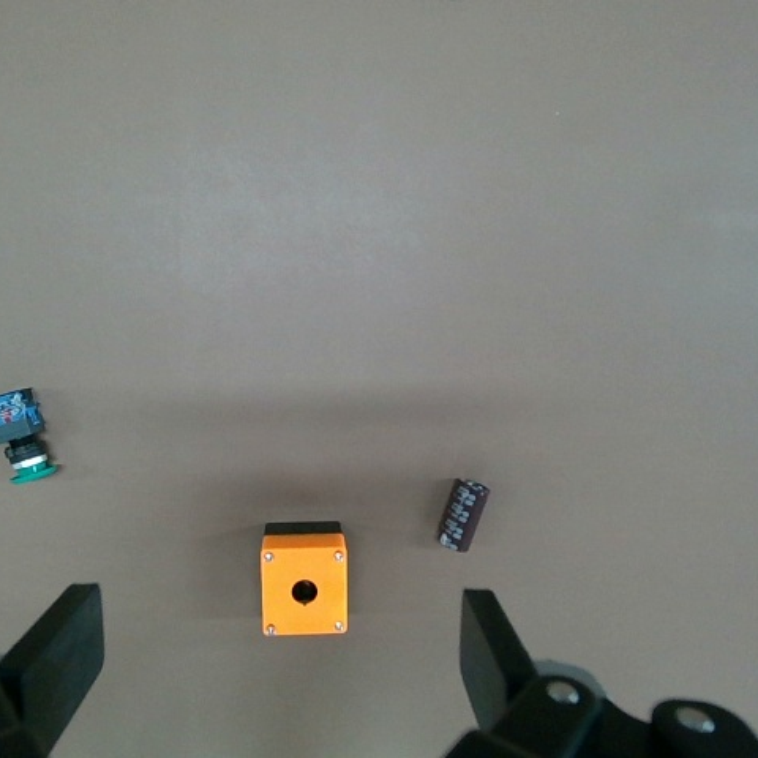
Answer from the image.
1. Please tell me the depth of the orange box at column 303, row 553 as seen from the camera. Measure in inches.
Roughly 20.2 inches.
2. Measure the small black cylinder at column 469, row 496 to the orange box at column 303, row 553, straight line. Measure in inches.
Roughly 6.2 inches.
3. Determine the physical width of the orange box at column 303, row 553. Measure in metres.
Roughly 0.071 metres.
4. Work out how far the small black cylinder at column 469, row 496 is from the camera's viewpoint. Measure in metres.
Roughly 0.549 metres.
